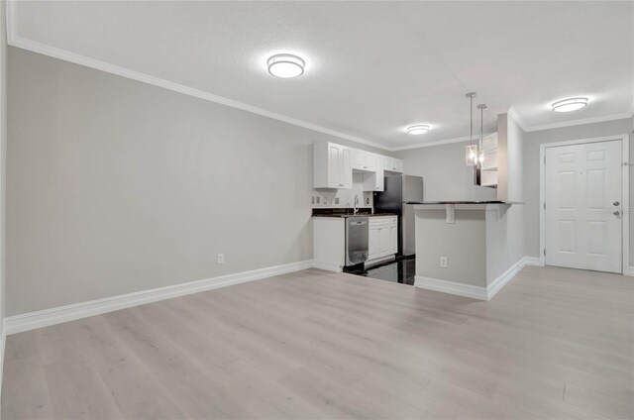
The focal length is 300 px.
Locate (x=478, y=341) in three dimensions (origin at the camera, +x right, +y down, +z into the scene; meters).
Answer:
(1.25, 1.01, 2.34)

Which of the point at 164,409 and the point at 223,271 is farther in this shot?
the point at 223,271

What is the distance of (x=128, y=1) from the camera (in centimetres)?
215

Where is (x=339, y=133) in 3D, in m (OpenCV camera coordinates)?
(0.43, -1.49, 5.86)

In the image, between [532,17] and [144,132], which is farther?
[144,132]

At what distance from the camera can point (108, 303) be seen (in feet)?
9.87

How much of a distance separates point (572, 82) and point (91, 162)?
5251 mm

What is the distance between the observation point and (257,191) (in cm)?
441

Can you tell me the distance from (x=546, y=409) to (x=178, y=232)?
353 centimetres

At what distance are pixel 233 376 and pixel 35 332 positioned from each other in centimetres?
195

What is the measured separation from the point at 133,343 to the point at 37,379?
56 cm

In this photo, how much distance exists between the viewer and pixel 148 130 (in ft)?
10.9

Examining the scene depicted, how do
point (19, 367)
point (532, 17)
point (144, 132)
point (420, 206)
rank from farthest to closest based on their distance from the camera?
point (420, 206), point (144, 132), point (532, 17), point (19, 367)

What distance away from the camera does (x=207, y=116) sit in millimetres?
3859

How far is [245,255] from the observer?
4238mm

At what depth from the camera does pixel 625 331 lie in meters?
2.53

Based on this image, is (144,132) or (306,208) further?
(306,208)

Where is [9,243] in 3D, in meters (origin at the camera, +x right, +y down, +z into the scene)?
(-2.54, 0.27, 2.50)

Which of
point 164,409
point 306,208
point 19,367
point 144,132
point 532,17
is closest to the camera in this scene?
point 164,409

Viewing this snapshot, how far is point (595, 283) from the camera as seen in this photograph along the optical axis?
410cm

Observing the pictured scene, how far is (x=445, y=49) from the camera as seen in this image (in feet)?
9.11

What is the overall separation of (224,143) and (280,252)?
1821mm

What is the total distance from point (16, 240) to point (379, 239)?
485 centimetres
